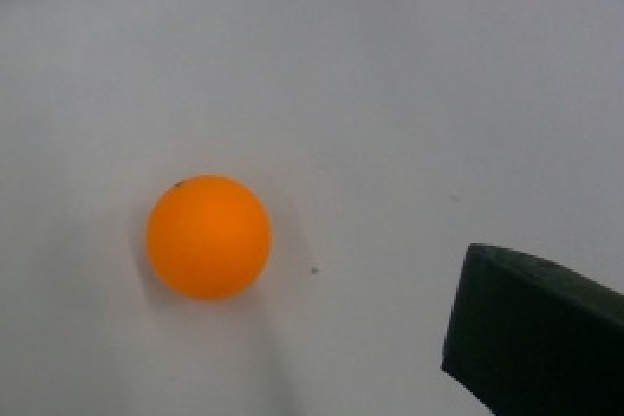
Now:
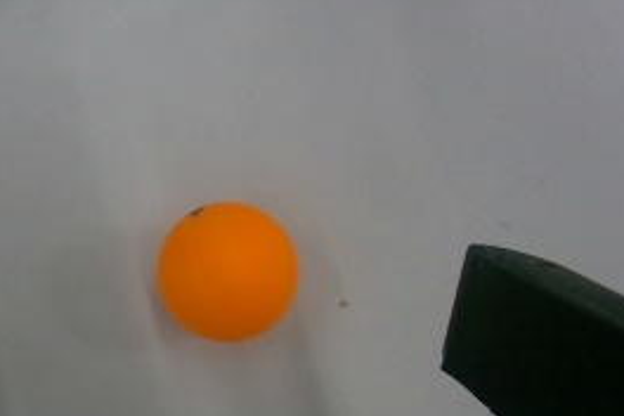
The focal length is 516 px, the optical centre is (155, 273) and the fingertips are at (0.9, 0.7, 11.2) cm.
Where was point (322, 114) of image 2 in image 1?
[288, 103]
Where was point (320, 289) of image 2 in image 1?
[292, 256]
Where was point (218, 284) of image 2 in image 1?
[200, 244]
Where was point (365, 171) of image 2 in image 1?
[329, 152]
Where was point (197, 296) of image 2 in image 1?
[181, 257]
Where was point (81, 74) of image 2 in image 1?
[73, 72]
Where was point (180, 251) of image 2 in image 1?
[166, 221]
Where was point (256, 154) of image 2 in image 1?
[231, 139]
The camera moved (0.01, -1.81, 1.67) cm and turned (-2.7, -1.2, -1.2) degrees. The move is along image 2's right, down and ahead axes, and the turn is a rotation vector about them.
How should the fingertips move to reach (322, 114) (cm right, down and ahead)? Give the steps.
In image 1: (288, 103)
Lens distortion: small
With the camera's turn undone = (288, 103) rotated by (2.7, 1.2, 1.2) degrees = (306, 78)
Disparity in y = 78 − 114 = -36 px
Pixels from centre = 78 − 273 = -195 px
Depth = (focal length × move down − pixels from centre × move ahead) / disparity = (516 × (-1.81) − (-195) × 1.67) / (-36) = (-933.96 − (-325.65)) / (-36) = -608.31 / (-36) = 16.9 cm
Right of the camera = (x − centre x) × depth / focal length = (322 − 155) × 16.9 / 516 = 5.5 cm
Down from the camera = (y − centre y) × depth / focal length = (114 − 273) × 16.9 / 516 = -5.2 cm
From the fingertips = (right, down, depth) − fingertips = (5.5, -5.2, 16.9) − (0.9, 0.7, 11.2) = (4.6, -5.9, 5.7) cm
Is that point where the fingertips would close? no
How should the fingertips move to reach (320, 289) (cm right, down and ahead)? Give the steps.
In image 1: (292, 256)
Lens distortion: small
With the camera's turn undone = (292, 256) rotated by (2.7, 1.2, 1.2) degrees = (305, 234)
Disparity in y = 234 − 289 = -55 px
Pixels from centre = 234 − 273 = -39 px
Depth = (focal length × move down − pixels from centre × move ahead) / disparity = (516 × (-1.81) − (-39) × 1.67) / (-55) = (-933.96 − (-65.13)) / (-55) = -868.83 / (-55) = 15.8 cm
Right of the camera = (x − centre x) × depth / focal length = (320 − 155) × 15.8 / 516 = 5.1 cm
Down from the camera = (y − centre y) × depth / focal length = (289 − 273) × 15.8 / 516 = 0.5 cm
From the fingertips = (right, down, depth) − fingertips = (5.1, 0.5, 15.8) − (0.9, 0.7, 11.2) = (4.2, -0.2, 4.6) cm
Is that point where the fingertips would close? no
